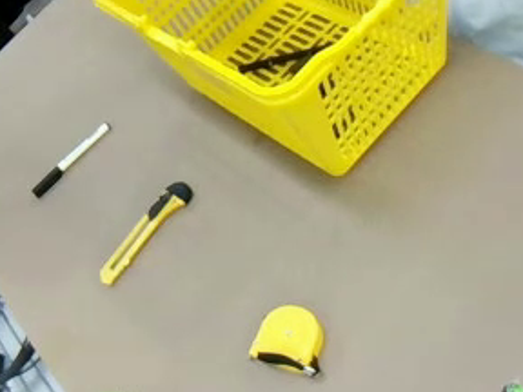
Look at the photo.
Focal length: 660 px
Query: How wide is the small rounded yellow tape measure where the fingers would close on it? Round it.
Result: roughly 6cm
